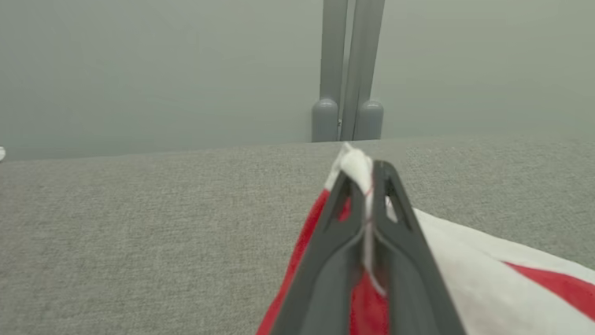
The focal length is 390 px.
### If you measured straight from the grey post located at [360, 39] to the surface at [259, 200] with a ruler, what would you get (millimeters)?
361 millimeters.

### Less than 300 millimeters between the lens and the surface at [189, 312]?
Yes.

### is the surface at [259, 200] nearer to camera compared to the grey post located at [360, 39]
Yes.

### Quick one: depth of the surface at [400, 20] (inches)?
19.6 inches.

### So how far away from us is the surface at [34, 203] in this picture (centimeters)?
23.2 centimeters.

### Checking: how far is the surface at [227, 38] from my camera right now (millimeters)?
503 millimeters.

